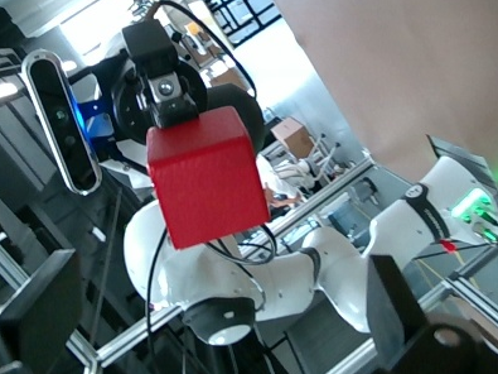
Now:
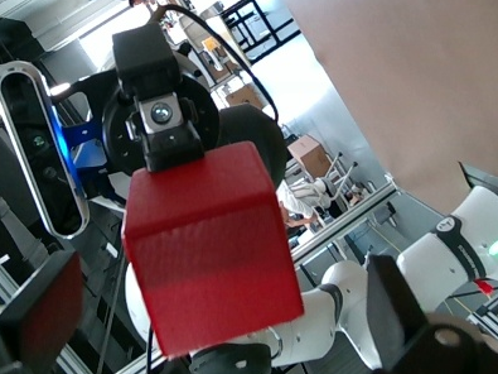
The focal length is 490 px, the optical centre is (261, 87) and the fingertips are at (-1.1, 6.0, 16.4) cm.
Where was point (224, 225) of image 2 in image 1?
[215, 159]
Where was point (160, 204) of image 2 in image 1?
[170, 147]
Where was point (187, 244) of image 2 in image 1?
[190, 171]
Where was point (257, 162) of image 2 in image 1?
[236, 119]
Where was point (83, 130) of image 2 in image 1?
[94, 106]
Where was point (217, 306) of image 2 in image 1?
[212, 213]
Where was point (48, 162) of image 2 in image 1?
[68, 131]
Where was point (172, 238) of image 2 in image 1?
[180, 167]
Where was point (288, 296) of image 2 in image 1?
[261, 212]
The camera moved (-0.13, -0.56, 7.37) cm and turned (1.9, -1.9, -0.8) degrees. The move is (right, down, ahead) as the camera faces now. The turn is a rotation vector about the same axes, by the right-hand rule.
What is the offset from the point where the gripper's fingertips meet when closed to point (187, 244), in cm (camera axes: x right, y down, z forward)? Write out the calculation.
Match in image 1: (190, 171)
Lens distortion: small
With the camera's turn undone = (190, 171) rotated by (-1.9, 1.9, 0.8) degrees = (205, 187)
Shift in y = 187 - 244 = -57 px
Pixels from centre = 187 - 87 = 100 px
Depth = (focal length * move down - pixels from centre * move ahead) / shift = (490 * (-0.56) - 100 * 7.37) / (-57) = (-274.4 - 737) / (-57) = -1011.4 / (-57) = 17.7 cm
Right of the camera = (x - centre x) * depth / focal length = (187 - 261) * 17.7 / 490 = -2.7 cm
Down from the camera = (y - centre y) * depth / focal length = (244 - 87) * 17.7 / 490 = 5.7 cm
Offset = (right, down, depth) - fingertips = (-2.7, 5.7, 17.7) - (-1.1, 6.0, 16.4) = (-1.6, -0.3, 1.3) cm
Between the fingers? maybe
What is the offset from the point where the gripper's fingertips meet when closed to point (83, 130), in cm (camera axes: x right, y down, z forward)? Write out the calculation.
Match in image 1: (94, 106)
Lens distortion: small
With the camera's turn undone = (94, 106) rotated by (-1.9, 1.9, 0.8) degrees = (111, 120)
Shift in x = 111 - 83 = 28 px
Pixels from centre = 111 - 261 = -150 px
Depth = (focal length * move right - pixels from centre * move ahead) / shift = (490 * (-0.13) - (-150) * 7.37) / 28 = (-63.7 - (-1105.5)) / 28 = 1041.8 / 28 = 37.2 cm
Right of the camera = (x - centre x) * depth / focal length = (83 - 261) * 37.2 / 490 = -13.5 cm
Down from the camera = (y - centre y) * depth / focal length = (130 - 87) * 37.2 / 490 = 3.3 cm
Offset = (right, down, depth) - fingertips = (-13.5, 3.3, 37.2) - (-1.1, 6.0, 16.4) = (-12.4, -2.7, 20.8) cm
Between the fingers? no
